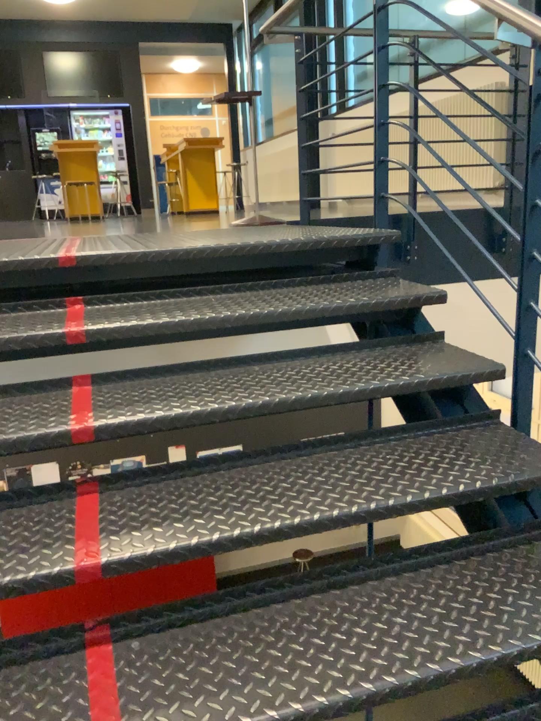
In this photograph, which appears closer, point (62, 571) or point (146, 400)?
point (62, 571)

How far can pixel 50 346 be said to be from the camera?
5.64 feet

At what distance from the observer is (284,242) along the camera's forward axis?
2.12m

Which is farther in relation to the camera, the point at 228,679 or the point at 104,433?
the point at 104,433

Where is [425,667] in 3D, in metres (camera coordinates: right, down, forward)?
(0.28, 0.57, 1.08)

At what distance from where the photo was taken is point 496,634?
1144mm

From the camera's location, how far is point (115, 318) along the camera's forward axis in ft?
5.55

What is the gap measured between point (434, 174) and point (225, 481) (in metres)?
2.49

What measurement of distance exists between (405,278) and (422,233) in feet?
3.53

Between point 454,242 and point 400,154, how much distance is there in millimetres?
580

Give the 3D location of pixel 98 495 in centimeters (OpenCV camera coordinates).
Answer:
(-39, 33, 137)

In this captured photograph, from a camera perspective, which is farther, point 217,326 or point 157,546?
point 217,326

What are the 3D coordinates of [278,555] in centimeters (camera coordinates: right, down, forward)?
(2, 44, 131)

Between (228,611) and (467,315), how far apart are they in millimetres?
2943

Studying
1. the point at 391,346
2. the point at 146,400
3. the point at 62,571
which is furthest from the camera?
the point at 391,346

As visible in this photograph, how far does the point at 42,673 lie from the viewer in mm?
1105

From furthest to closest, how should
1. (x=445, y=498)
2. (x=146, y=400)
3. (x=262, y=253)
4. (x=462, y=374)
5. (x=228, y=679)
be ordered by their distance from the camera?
(x=262, y=253)
(x=462, y=374)
(x=146, y=400)
(x=445, y=498)
(x=228, y=679)

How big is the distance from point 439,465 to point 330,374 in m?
0.37

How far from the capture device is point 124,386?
64.3 inches

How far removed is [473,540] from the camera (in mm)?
1436

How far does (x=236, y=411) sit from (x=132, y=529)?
383mm

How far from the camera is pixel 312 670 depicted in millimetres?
1076

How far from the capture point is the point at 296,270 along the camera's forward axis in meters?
2.16
